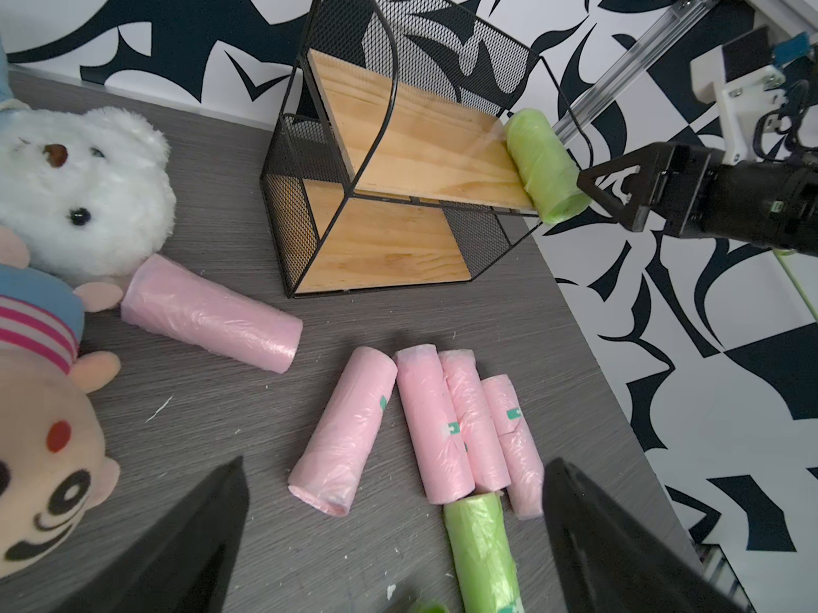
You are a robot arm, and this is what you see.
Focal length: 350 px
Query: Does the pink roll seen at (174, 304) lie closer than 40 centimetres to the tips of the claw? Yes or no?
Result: Yes
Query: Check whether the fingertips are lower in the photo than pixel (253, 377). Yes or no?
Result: Yes
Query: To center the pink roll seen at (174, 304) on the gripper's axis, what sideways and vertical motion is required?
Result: Left by 16.8 centimetres / down by 4.8 centimetres
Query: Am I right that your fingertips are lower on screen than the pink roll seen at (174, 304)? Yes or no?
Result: Yes
